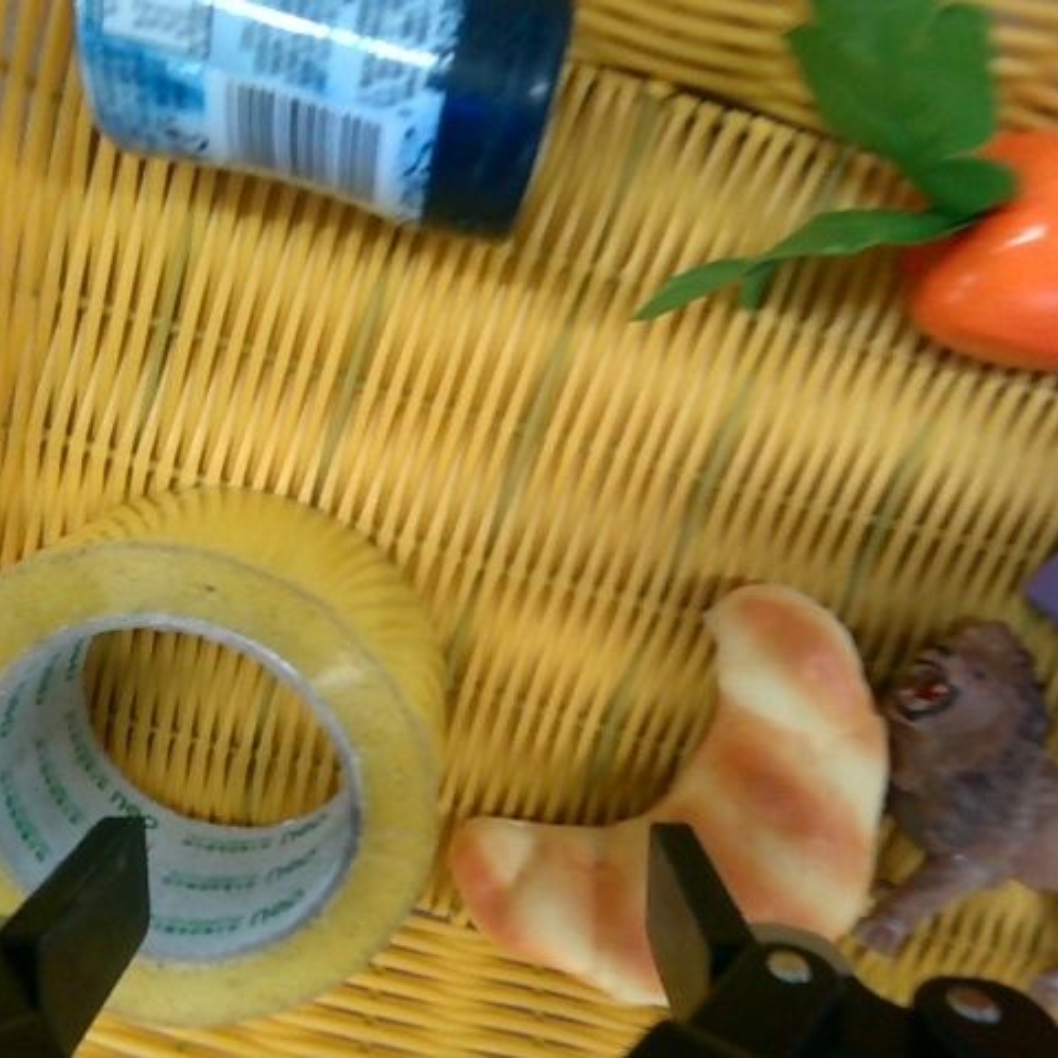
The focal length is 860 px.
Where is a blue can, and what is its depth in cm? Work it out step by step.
Location: (404, 109)
Endpoints: (95, 119), (547, 119)
Apparent span = 547 - 95 = 452 px
True span ~ 7.9 cm
Depth = focal length * true span / apparent span = 860 * 7.9 / 452 = 15.0 cm
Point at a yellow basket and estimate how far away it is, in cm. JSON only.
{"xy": [23, 325], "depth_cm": 19.5}
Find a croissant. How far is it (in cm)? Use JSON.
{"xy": [781, 783], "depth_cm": 19.2}
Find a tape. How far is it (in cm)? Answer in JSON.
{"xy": [267, 913], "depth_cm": 19.3}
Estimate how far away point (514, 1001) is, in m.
0.221
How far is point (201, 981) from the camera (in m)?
0.187
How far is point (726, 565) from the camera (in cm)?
20.9
